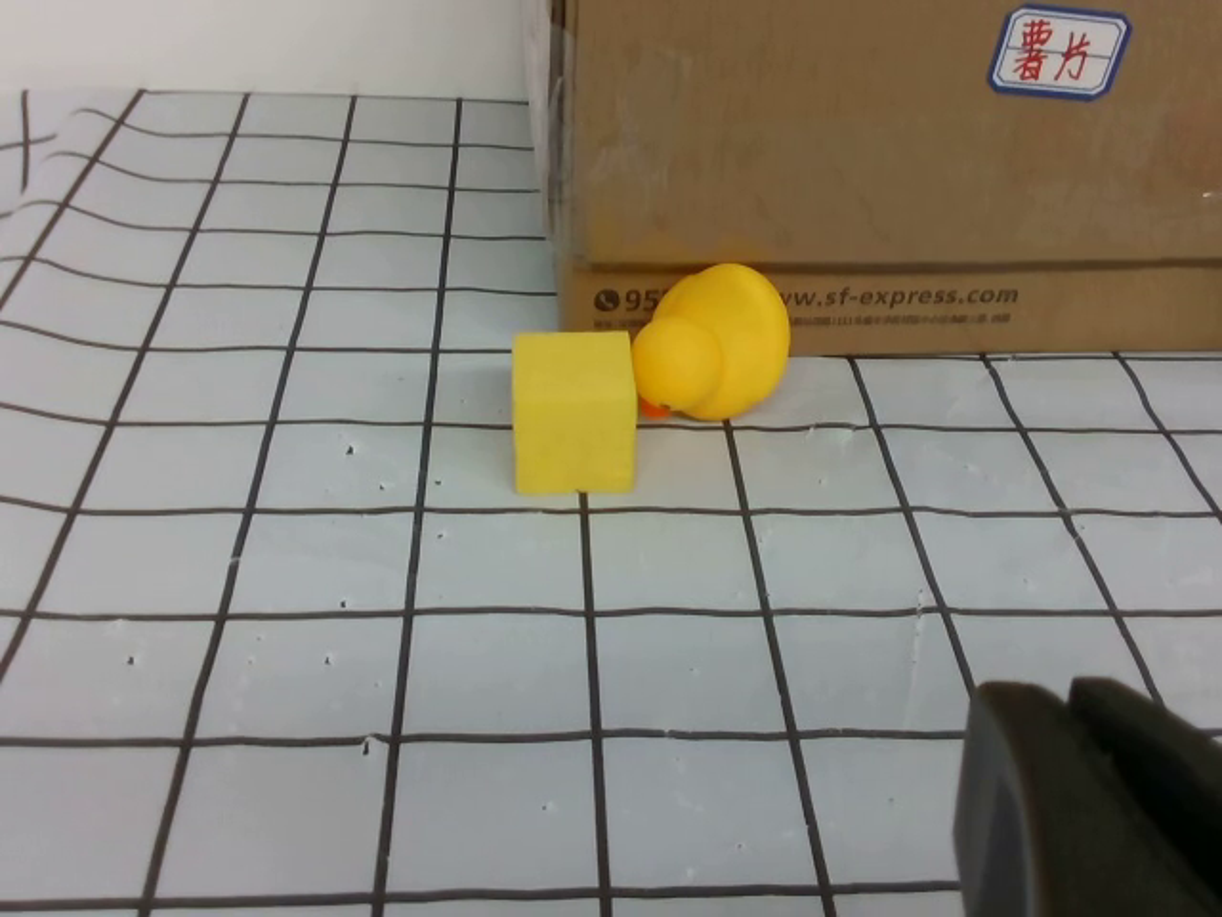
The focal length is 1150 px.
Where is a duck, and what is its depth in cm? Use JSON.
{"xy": [711, 354], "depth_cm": 36.6}
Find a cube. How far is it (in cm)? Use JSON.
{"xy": [575, 390], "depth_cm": 34.0}
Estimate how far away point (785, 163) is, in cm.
35.9
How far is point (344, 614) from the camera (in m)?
0.320
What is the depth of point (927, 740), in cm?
29.5
